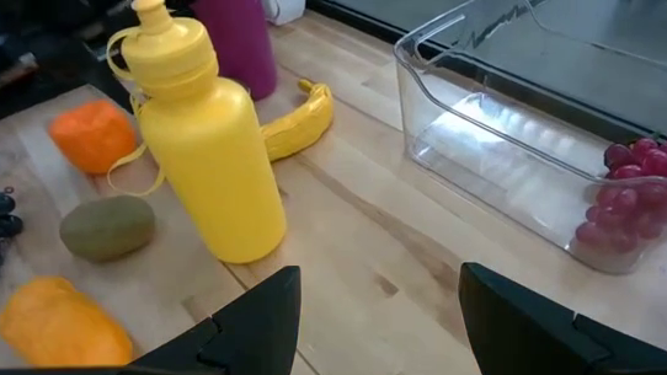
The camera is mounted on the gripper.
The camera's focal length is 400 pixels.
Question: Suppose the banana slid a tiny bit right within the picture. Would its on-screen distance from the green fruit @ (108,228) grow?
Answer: Yes.

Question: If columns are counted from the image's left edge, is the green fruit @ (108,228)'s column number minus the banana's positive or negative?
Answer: Negative.

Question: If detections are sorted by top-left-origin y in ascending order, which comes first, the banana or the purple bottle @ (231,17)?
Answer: The purple bottle.

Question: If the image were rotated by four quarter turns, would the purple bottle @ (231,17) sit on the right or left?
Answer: Left.

